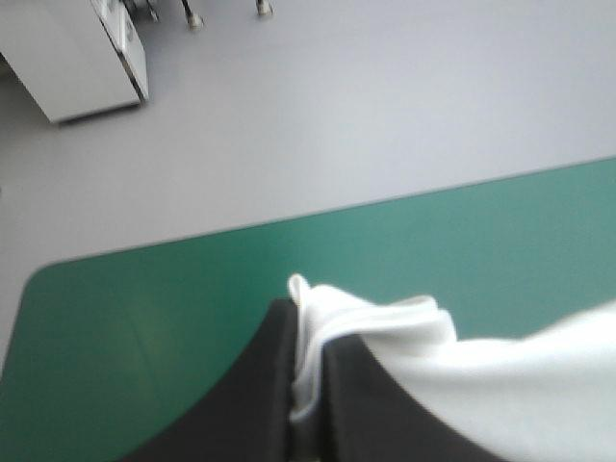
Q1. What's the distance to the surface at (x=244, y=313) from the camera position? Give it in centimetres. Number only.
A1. 52.3

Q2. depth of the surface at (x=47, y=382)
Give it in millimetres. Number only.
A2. 500

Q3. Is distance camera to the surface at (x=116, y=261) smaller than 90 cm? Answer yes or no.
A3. yes

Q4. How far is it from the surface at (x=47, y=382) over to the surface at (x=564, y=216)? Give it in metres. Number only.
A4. 0.596

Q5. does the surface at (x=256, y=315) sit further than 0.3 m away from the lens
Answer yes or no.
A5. yes

